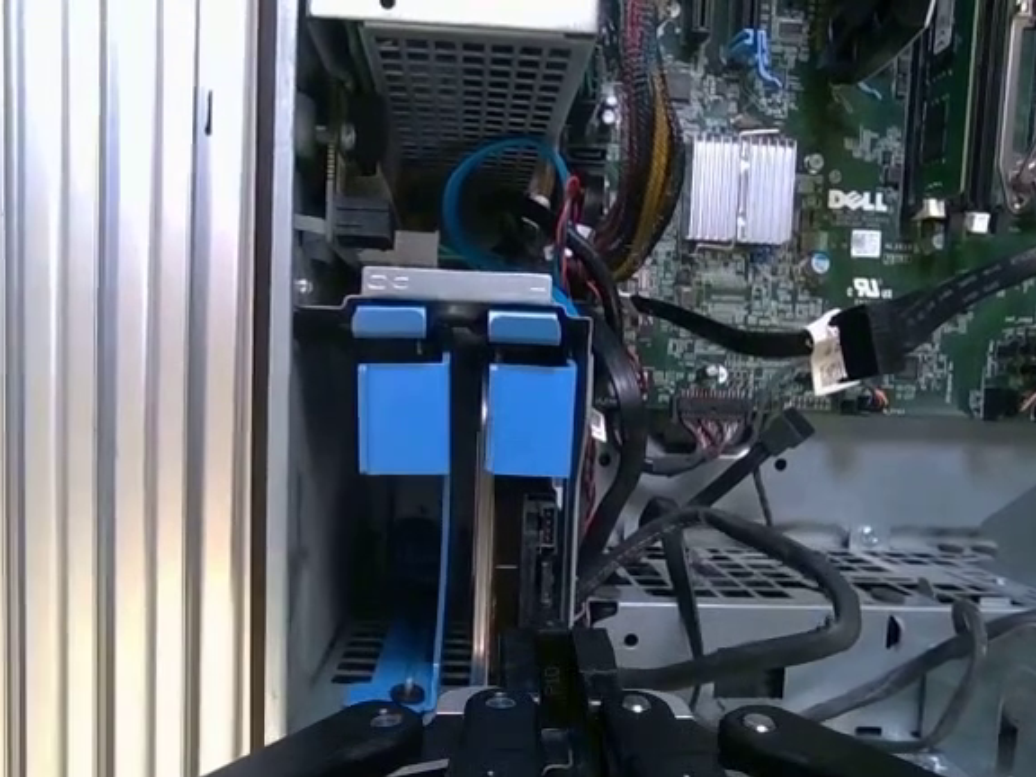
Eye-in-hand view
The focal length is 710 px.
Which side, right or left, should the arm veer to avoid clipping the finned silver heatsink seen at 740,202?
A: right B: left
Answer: B
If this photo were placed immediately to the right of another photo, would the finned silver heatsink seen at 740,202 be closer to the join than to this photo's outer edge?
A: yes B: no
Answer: B
